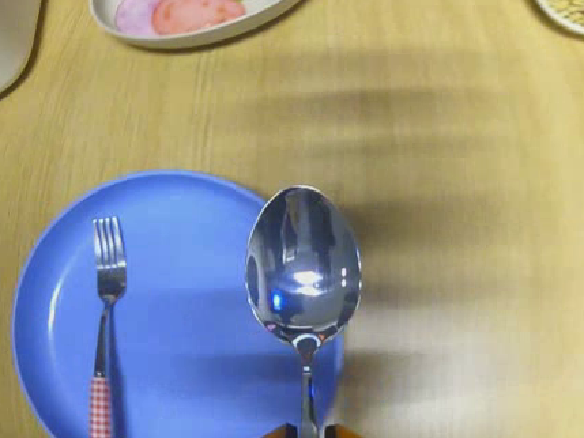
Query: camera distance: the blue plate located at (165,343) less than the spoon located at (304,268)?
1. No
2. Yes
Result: 1
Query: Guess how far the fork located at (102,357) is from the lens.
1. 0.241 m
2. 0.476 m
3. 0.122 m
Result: 1
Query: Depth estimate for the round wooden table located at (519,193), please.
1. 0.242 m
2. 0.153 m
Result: 1
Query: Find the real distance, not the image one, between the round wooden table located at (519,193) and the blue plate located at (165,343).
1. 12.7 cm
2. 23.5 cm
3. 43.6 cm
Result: 2
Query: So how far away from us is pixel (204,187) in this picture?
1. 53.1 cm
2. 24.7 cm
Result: 2
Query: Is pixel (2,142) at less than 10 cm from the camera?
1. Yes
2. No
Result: 2
